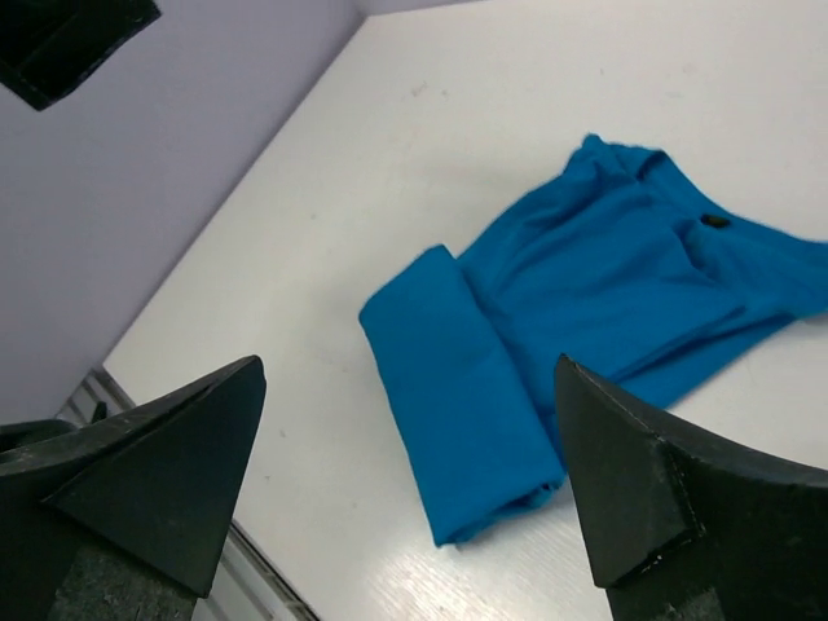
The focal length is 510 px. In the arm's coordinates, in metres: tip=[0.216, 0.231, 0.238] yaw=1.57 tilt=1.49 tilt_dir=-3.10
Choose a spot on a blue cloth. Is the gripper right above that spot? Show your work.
Blue cloth: pixel (602, 271)
Spot straight below the gripper: (601, 522)
Error right in the image ~ 0.036 m
Error up in the image ~ 0.176 m
Image right, in the arm's axes = (cos(yaw), sin(yaw)) = (cos(1.57), sin(1.57)) = (0.001, 1.000)
Image up, in the arm's axes = (-sin(yaw), cos(yaw)) = (-1.000, 0.001)
Move = error right * image right + error up * image up = 0.036 * (0.001, 1.000) + 0.176 * (-1.000, 0.001) = (-0.176, 0.036) m
Goal = tip + move = (0.216, 0.231) + (-0.176, 0.036) = (0.040, 0.267) m
Distance to move = sqrt((-0.176)**2 + 0.036**2) = 0.180 m
Lined up (within 0.02 m)? 0.180 >= 0.02, so no
